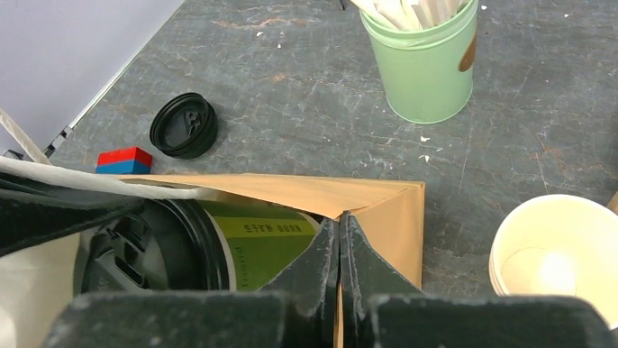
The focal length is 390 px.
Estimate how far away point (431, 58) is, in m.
0.36
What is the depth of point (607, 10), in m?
0.46
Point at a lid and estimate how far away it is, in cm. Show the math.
Location: (186, 122)
Edge pixels: (162, 151), (209, 104)
Apparent size = sqrt((209 - 162)^2 + (151 - 104)^2) = 66 px
Actual size ≈ 8.9 cm
Depth = focal length * actual size / apparent size = 390 * 8.9 / 66 = 52.6 cm
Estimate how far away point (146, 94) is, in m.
0.61
